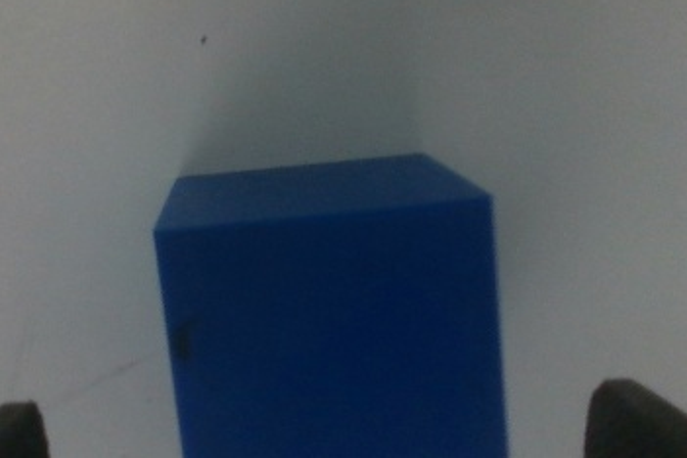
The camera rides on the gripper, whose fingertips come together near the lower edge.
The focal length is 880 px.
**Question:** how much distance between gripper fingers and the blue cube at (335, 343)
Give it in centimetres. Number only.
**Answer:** 2

